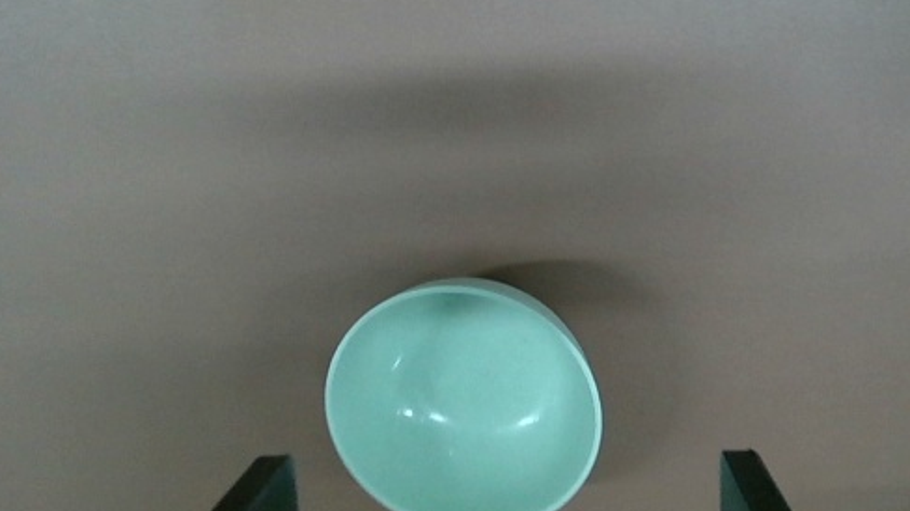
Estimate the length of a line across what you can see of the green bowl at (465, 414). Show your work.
Real size ≈ 13.2 cm
Opposite edges: (342, 458), (584, 361)
Size in the image = √((584 − 342)² + (458 − 361)²) = 261 px
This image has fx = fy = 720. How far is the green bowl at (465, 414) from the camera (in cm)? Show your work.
Distance = focal length × real size ÷ size in the image = 720 × 13.2 ÷ 261 = 36.4 cm
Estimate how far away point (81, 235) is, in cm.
39.6
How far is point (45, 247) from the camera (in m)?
0.400
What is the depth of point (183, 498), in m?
0.435
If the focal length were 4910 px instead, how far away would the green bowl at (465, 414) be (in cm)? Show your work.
Distance = focal length × real size ÷ size in the image = 4910 × 13.2 ÷ 261 = 248.3 cm
